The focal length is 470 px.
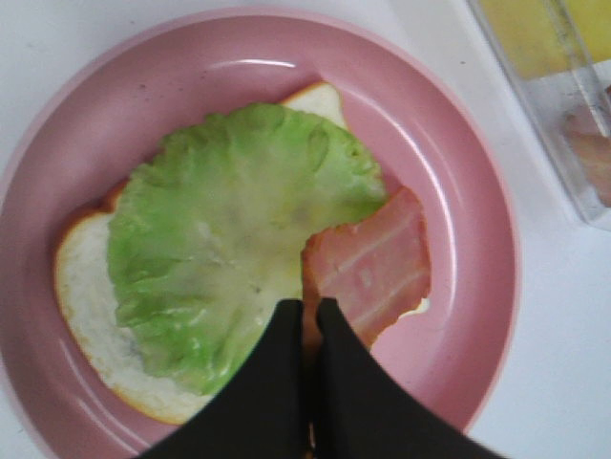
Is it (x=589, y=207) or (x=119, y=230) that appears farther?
(x=589, y=207)

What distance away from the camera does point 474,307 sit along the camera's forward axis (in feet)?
0.732

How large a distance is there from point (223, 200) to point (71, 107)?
0.195 feet

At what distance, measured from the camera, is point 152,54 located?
16.8 cm

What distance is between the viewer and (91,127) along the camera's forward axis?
0.172 metres

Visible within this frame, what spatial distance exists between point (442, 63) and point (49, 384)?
8.52 inches

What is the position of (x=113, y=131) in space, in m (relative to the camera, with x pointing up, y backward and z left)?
(0.029, -0.178, 0.072)

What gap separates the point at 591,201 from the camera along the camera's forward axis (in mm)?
247

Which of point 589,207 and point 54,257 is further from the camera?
point 589,207

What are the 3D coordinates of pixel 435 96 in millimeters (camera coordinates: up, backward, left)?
(46, -196, -55)

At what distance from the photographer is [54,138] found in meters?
0.162

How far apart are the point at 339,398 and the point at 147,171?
118 millimetres

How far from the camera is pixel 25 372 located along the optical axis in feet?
0.544

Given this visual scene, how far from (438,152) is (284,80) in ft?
0.252

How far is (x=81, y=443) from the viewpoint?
0.576 ft

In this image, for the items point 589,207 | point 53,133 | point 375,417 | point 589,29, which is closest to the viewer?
point 375,417

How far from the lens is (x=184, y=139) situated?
0.171 m

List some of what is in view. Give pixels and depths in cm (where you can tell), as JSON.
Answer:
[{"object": "bacon", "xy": [368, 269]}, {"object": "lettuce", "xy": [230, 230], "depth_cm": 17.4}]
